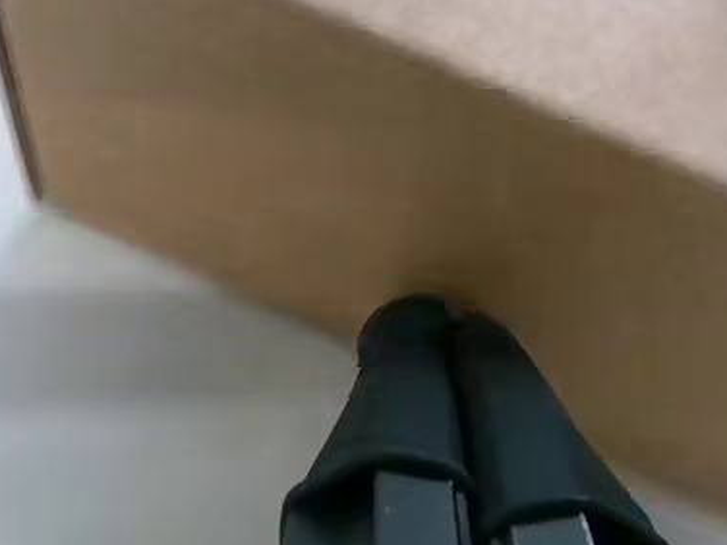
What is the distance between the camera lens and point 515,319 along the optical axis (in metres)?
0.09

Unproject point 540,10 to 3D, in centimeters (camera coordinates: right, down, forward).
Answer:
(1.8, -2.6, 7.7)

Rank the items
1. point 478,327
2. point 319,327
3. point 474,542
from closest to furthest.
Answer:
point 474,542, point 478,327, point 319,327

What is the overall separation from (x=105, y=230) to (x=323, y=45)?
59 mm

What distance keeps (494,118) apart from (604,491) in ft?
0.12

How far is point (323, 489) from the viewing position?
6.1 cm

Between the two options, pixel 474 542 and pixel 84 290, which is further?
pixel 84 290

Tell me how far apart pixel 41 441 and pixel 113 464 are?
10mm

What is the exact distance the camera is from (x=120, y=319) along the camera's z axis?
109mm

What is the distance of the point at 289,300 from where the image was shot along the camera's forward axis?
0.361ft

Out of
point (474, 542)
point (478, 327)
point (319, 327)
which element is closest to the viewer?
point (474, 542)

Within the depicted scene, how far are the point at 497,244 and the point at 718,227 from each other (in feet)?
0.07

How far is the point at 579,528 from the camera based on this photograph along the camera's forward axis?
2.33 inches

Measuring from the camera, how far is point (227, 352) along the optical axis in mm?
107

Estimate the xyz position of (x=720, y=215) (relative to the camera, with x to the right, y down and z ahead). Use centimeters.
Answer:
(3.3, -0.5, 7.0)

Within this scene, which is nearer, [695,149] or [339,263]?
[695,149]

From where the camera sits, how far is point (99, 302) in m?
0.11

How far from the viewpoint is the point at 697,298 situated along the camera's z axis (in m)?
0.08

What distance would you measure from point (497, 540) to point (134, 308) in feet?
0.23

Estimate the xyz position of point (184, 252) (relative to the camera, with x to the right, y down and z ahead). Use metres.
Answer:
(-0.026, -0.003, 0.113)

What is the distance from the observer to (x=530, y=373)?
0.07 m

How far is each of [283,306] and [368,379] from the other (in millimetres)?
37

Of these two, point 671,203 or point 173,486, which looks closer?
point 671,203
